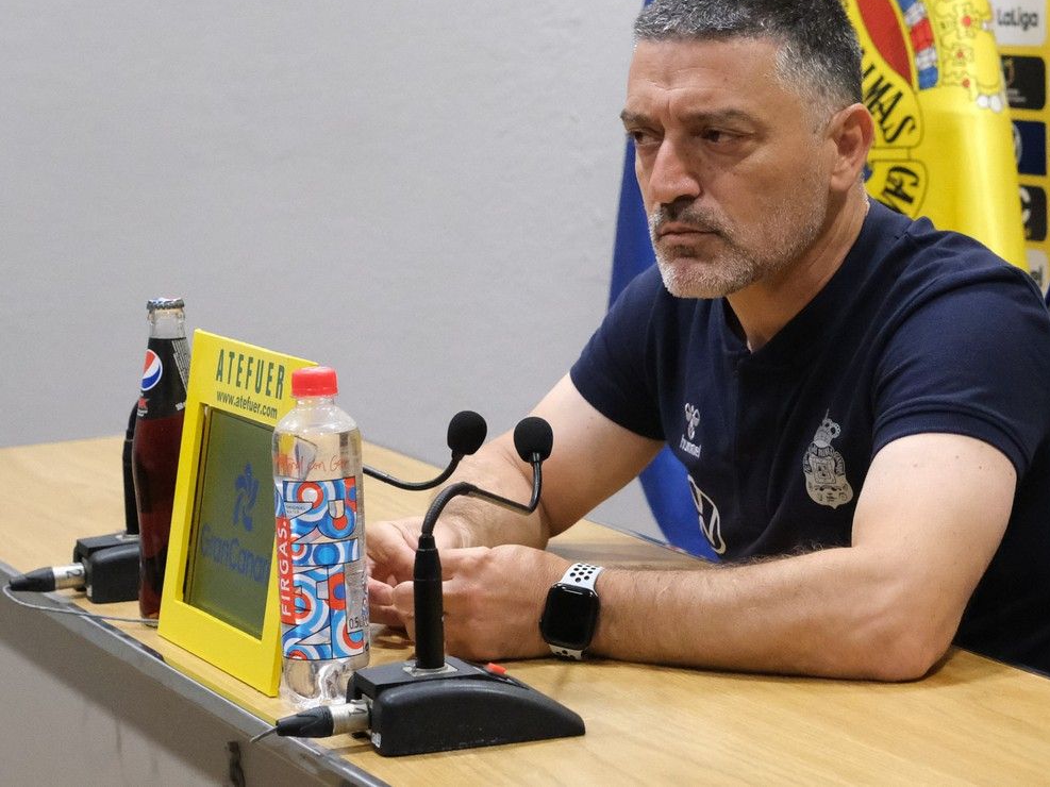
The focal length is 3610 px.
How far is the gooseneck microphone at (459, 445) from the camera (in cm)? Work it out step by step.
Edges: (374, 479), (483, 417)
Physical size across the line of sight ≈ 8.4 cm
Apparent size = √((483 - 374)² + (479 - 417)²) = 125 px
Distance from the camera = focal length · physical size / apparent size = 3610 · 8.4 / 125 = 242.6 cm
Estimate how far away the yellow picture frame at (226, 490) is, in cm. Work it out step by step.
Edges: (254, 345), (219, 669)
Physical size across the line of sight ≈ 22.7 cm
Apparent size = √((254 - 219)² + (669 - 345)²) = 326 px
Distance from the camera = focal length · physical size / apparent size = 3610 · 22.7 / 326 = 251.4 cm
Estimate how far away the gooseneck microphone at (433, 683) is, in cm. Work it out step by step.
Edges: (522, 419), (522, 744)
Physical size across the line of sight ≈ 21.2 cm
Apparent size = 744 - 419 = 325 px
Distance from the camera = focal length · physical size / apparent size = 3610 · 21.2 / 325 = 235.5 cm
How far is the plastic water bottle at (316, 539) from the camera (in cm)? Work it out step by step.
Edges: (312, 367), (327, 704)
Physical size across the line of sight ≈ 22.3 cm
Apparent size = √((327 - 312)² + (704 - 367)²) = 337 px
Distance from the camera = focal length · physical size / apparent size = 3610 · 22.3 / 337 = 238.9 cm
